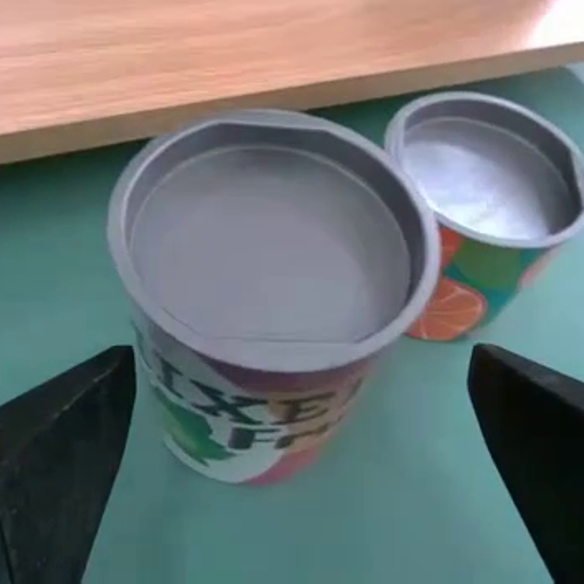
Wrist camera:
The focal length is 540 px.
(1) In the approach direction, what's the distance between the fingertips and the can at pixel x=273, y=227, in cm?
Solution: 2.2
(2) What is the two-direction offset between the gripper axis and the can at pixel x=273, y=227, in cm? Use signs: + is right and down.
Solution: -0.9, -2.5
